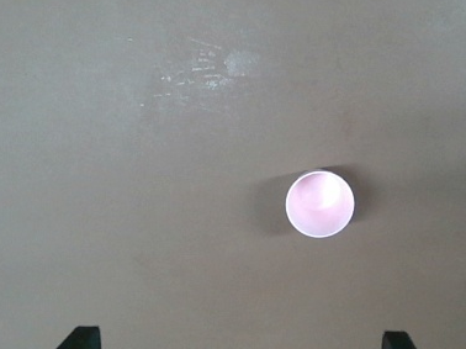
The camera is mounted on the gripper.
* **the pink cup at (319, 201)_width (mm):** 84
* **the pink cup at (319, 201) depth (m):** 0.610
